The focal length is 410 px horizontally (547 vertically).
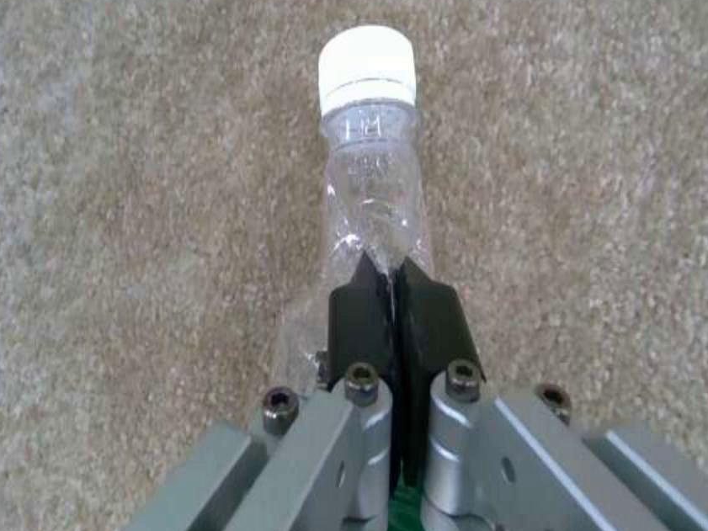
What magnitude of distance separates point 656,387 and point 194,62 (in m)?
0.271

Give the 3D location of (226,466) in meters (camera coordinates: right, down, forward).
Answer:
(-0.023, 0.027, 0.073)

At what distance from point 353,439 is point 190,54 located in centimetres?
20.0

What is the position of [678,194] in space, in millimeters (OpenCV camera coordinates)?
(168, -27, 213)

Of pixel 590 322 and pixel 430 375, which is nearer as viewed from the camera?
pixel 430 375

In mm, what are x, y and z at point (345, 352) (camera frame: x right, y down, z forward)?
(-2, 17, 104)

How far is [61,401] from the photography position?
0.677 feet

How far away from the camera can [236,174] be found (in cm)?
21.7

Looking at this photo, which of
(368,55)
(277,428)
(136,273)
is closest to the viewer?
(277,428)

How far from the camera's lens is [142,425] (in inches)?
8.03

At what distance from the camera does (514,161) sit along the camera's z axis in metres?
0.222

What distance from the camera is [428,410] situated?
0.320 feet

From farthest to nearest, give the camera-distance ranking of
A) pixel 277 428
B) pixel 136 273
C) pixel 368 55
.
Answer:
pixel 136 273, pixel 368 55, pixel 277 428

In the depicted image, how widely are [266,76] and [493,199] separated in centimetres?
13.3

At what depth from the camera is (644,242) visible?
0.697 ft

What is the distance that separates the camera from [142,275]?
212 millimetres

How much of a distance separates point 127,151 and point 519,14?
222 millimetres

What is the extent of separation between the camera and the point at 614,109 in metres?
0.221

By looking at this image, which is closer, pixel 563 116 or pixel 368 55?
pixel 368 55

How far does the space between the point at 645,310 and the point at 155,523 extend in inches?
9.14

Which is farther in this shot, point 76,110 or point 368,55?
point 76,110

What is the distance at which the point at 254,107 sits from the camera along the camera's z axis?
0.221 metres

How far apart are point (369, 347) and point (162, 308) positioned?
146 mm
